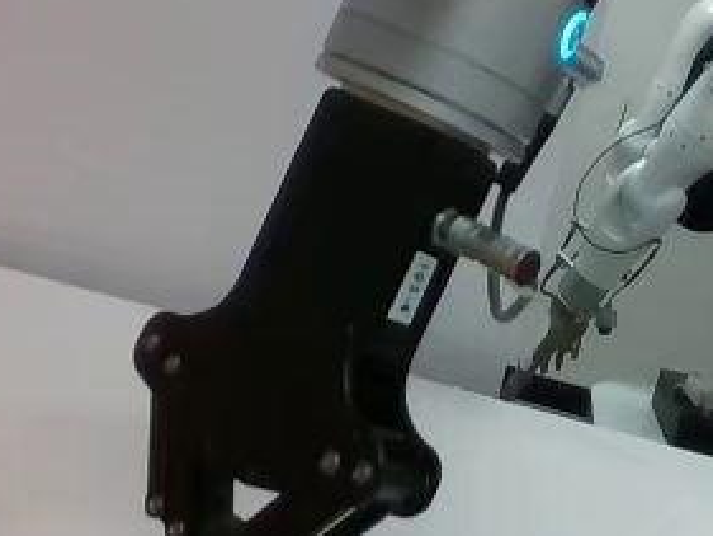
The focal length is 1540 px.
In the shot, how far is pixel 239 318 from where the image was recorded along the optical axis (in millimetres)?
388

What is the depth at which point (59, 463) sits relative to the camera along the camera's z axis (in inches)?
23.62

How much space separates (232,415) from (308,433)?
22 millimetres

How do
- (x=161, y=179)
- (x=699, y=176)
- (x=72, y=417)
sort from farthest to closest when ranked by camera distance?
(x=699, y=176)
(x=161, y=179)
(x=72, y=417)

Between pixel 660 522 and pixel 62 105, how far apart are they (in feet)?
1.188

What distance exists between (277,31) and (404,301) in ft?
1.356

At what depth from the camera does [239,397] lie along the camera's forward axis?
0.386m

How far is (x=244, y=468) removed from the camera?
1.264 feet

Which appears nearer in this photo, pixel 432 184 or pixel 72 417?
pixel 432 184

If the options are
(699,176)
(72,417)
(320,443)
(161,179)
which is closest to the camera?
(320,443)

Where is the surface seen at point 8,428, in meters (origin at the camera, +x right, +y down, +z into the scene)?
(-0.134, 0.062, 0.620)

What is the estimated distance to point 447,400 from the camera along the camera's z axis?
2.461 feet

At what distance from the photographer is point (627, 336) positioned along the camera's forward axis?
2.791m

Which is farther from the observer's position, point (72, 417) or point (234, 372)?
point (72, 417)

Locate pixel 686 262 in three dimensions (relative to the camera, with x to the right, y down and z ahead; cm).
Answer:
(59.4, -0.9, 274.9)

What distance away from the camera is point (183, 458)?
39.4 cm

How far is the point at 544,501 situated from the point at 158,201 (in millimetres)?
266

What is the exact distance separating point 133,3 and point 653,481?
34.3cm

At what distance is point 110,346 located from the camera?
28.46 inches

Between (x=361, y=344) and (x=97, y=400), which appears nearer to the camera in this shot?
(x=361, y=344)

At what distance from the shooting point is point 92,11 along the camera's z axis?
0.782 meters

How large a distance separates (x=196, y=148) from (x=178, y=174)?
1.6cm

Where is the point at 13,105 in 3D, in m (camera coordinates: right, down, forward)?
(-0.170, -0.081, 0.800)
